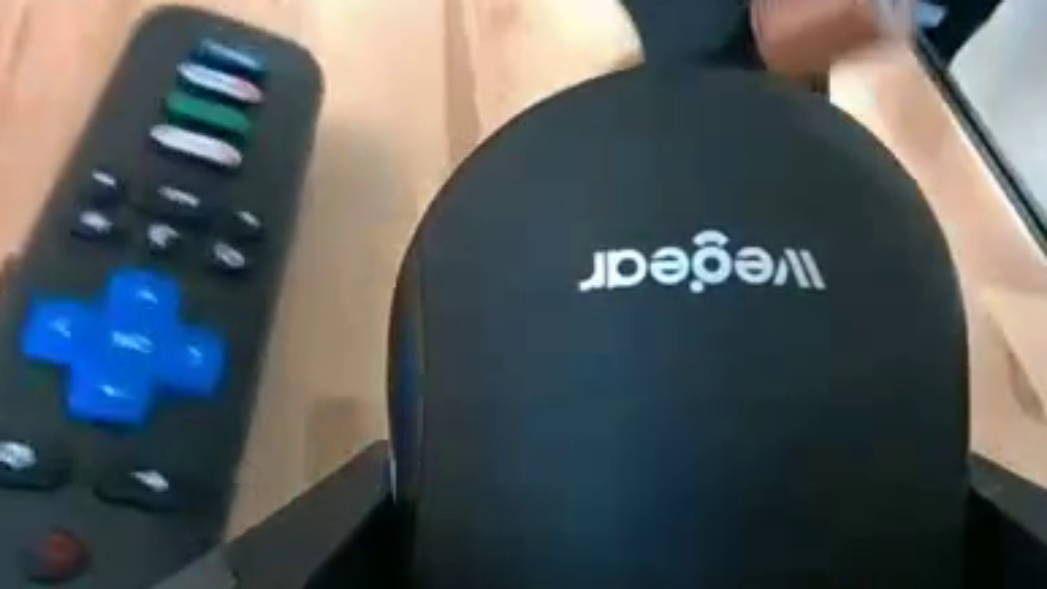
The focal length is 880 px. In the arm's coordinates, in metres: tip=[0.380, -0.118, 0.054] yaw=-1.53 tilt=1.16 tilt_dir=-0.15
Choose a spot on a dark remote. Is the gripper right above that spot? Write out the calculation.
Dark remote: pixel (107, 324)
Going straight down, the gripper lands at: (657, 480)
Gap right in the picture ~ -0.075 m
Gap up in the picture ~ 0.035 m
Picture right, in the arm's axes = (cos(yaw), sin(yaw)) = (cos(-1.53), sin(-1.53)) = (0.041, -0.999)
Picture up, in the arm's axes = (-sin(yaw), cos(yaw)) = (0.999, 0.041)
Move = gap right * picture right + gap up * picture up = -0.075 * (0.041, -0.999) + 0.035 * (0.999, 0.041) = (0.032, 0.076) m
Goal = tip + move = (0.380, -0.118) + (0.032, 0.076) = (0.412, -0.042) m
Length of the move = sqrt(0.032**2 + 0.076**2) = 0.082 m
Lined up (within 0.02 m)? 0.082 >= 0.02, so no
